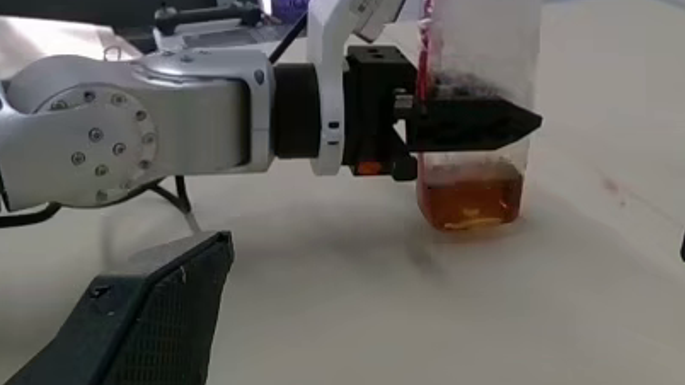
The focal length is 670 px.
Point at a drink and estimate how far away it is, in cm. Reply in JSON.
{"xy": [466, 196], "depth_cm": 37.9}
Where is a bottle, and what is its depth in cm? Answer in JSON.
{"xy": [481, 9], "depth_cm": 32.9}
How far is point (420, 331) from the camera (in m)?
0.328
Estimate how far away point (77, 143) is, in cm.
28.4
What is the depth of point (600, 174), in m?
0.468
